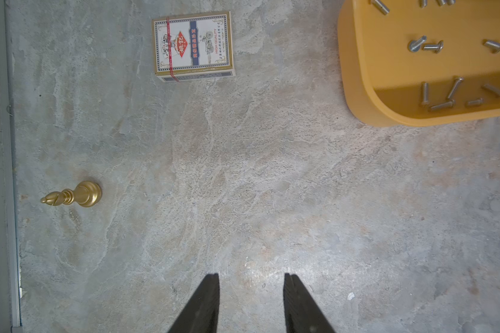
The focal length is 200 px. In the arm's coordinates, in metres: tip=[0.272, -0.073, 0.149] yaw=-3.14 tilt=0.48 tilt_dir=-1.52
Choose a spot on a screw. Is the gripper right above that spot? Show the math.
Screw: at (374, 0)
Where the gripper would land: (256, 215)
Offset right in the picture ≈ 0.128 m
Offset up in the picture ≈ 0.220 m
Picture right, in the arm's axes = (cos(yaw), sin(yaw)) = (cos(-3.14), sin(-3.14)) = (-1.000, -0.002)
Picture up, in the arm's axes = (-sin(yaw), cos(yaw)) = (0.002, -1.000)
Move = offset right × picture right + offset up × picture up = 0.128 × (-1.000, -0.002) + 0.220 × (0.002, -1.000) = (-0.128, -0.220) m
New position = tip + move = (0.272, -0.073) + (-0.128, -0.220) = (0.144, -0.293) m
Distance to move = √((-0.128)² + (-0.220)²) = 0.255 m
Lined up (within 0.02 m)? 0.255 ≥ 0.02, so no
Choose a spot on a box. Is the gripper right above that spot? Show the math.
Box: at (197, 45)
Where the gripper would land: (256, 215)
Offset right in the picture ≈ -0.063 m
Offset up in the picture ≈ 0.175 m
Picture right, in the arm's axes = (cos(yaw), sin(yaw)) = (cos(-3.14), sin(-3.14)) = (-1.000, -0.002)
Picture up, in the arm's axes = (-sin(yaw), cos(yaw)) = (0.002, -1.000)
Move = offset right × picture right + offset up × picture up = -0.063 × (-1.000, -0.002) + 0.175 × (0.002, -1.000) = (0.063, -0.175) m
New position = tip + move = (0.272, -0.073) + (0.063, -0.175) = (0.335, -0.248) m
Distance to move = √(0.063² + (-0.175)²) = 0.186 m
Lined up (within 0.02 m)? 0.186 ≥ 0.02, so no
